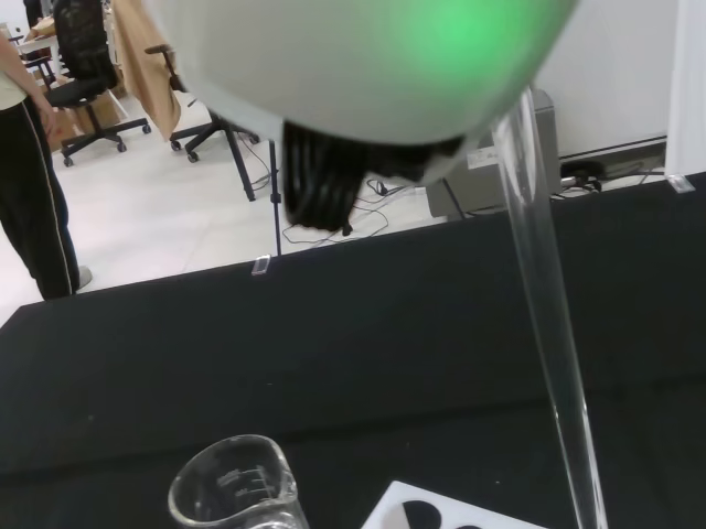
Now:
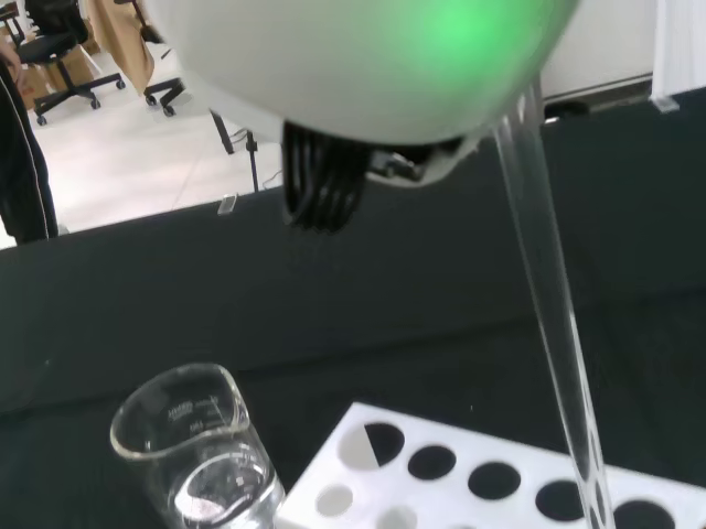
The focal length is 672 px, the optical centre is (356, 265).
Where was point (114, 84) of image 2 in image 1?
[140, 128]
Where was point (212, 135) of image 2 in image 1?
[235, 181]
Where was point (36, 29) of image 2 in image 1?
[66, 71]
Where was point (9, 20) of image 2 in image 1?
[42, 64]
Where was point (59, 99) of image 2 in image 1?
[86, 142]
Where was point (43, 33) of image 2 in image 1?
[73, 76]
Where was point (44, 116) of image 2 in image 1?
[71, 157]
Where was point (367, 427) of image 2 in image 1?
[405, 504]
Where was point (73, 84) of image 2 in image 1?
[100, 127]
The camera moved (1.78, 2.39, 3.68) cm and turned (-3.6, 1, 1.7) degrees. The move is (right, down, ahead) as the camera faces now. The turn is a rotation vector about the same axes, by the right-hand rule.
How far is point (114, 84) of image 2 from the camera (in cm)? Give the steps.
Same point in image 1: (140, 128)
Lens distortion: small
Corrected for the turn = (140, 128) rotated by (3.6, -1, -1.7) degrees = (119, 89)
Shift in x = 119 - 114 = 5 px, too small to triangulate
Depth by eye ≈ 511.0 cm
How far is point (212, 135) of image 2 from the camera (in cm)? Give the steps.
Same point in image 1: (235, 181)
Lens distortion: small
Corrected for the turn = (235, 181) rotated by (3.6, -1, -1.7) degrees = (218, 141)
Shift in x = 218 - 212 = 6 px, too small to triangulate
Depth by eye ≈ 352.1 cm
